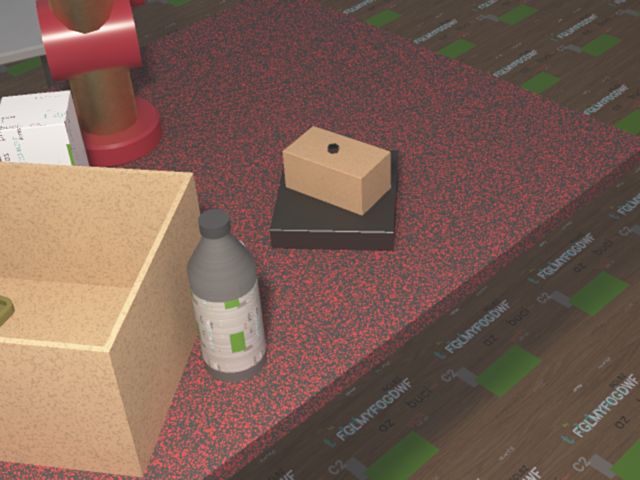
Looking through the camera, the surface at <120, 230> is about 42.1 in away.
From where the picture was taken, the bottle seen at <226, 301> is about 36.8 in away.
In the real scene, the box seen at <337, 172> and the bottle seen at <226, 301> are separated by 10.9 in, point to point.
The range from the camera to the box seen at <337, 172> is 45.1 in.
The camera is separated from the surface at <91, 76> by 49.8 in.
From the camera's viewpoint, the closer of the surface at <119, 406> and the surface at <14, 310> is the surface at <119, 406>.
